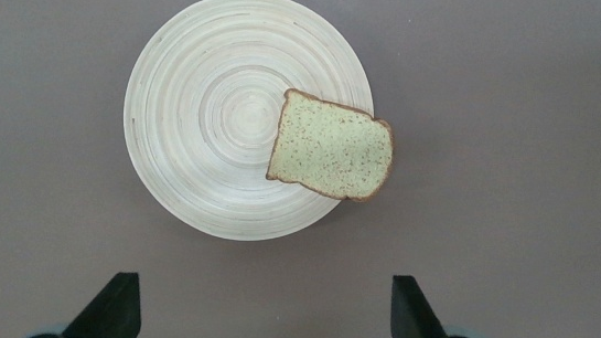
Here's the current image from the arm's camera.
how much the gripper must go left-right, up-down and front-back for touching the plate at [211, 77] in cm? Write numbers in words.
Left by nine centimetres, then up by eight centimetres, then forward by thirty-seven centimetres

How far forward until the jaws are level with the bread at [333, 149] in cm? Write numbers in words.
Thirty-four centimetres

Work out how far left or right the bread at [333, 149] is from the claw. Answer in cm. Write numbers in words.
Right by six centimetres

